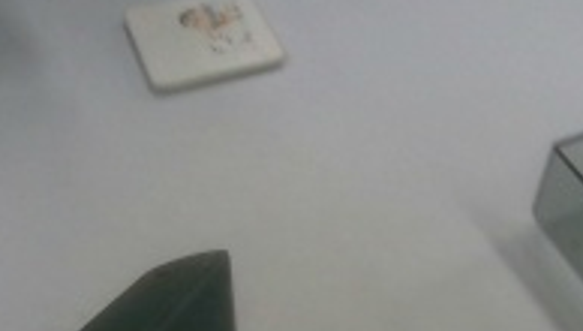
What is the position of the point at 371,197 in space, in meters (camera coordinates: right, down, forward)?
(0.031, 0.012, 0.253)

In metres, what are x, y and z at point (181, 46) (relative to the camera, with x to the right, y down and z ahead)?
(-0.046, -0.052, 0.315)

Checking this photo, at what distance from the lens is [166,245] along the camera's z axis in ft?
0.79

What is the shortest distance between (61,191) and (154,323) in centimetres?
19.5

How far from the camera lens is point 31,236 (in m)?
0.25

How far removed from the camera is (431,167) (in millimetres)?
262

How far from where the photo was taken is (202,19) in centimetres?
33.0

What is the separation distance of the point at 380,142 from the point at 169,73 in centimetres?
9.6

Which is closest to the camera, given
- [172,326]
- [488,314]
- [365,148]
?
[172,326]

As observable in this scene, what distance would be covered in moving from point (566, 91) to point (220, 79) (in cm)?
15.6

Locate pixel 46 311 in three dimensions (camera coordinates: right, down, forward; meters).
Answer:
(-0.078, 0.048, 0.227)

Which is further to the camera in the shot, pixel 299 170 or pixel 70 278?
pixel 299 170

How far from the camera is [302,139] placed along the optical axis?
27.6 cm

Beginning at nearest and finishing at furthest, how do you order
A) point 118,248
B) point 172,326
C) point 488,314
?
point 172,326 → point 488,314 → point 118,248

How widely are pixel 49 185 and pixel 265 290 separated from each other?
93mm

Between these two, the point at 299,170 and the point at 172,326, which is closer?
the point at 172,326

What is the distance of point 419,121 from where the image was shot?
11.03 inches

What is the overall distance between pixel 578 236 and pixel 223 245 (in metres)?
0.13

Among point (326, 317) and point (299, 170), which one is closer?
point (326, 317)

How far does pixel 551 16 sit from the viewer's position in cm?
33.1

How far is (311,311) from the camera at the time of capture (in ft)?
0.72

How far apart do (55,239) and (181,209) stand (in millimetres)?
43

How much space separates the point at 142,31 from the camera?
1.058ft
